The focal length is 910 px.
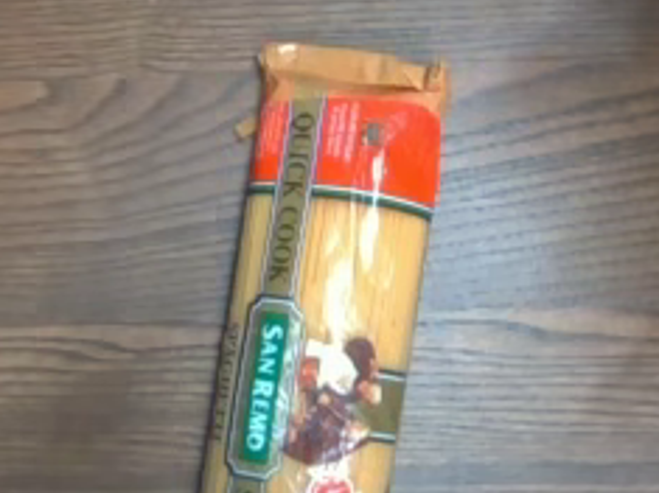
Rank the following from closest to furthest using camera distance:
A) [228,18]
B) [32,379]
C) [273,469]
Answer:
[273,469] < [32,379] < [228,18]

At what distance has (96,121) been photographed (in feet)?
1.464

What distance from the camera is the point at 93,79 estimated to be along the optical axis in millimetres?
449

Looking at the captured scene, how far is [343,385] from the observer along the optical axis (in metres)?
0.400

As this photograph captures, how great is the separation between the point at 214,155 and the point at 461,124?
12.1 cm

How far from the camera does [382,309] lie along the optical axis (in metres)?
0.406

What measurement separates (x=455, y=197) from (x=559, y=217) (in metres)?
0.050

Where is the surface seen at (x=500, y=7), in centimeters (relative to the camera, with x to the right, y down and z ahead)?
(8.2, -11.7, 46.8)

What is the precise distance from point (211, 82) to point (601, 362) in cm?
23.1

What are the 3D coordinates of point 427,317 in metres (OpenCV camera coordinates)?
(0.045, 0.035, 0.443)

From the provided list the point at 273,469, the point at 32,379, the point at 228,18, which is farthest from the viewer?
the point at 228,18

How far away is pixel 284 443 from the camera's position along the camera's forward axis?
1.301 ft

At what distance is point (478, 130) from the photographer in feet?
1.503

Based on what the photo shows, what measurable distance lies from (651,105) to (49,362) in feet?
1.041

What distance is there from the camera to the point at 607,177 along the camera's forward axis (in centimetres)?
45.9

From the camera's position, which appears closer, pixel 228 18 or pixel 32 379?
pixel 32 379

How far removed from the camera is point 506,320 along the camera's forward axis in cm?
44.6

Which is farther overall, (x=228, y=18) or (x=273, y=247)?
(x=228, y=18)

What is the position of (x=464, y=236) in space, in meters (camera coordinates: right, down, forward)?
(0.063, -0.004, 0.450)

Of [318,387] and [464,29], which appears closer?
[318,387]

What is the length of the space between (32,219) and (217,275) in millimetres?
96

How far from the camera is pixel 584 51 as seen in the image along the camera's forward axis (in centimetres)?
46.7

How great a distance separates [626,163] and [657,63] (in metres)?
0.052
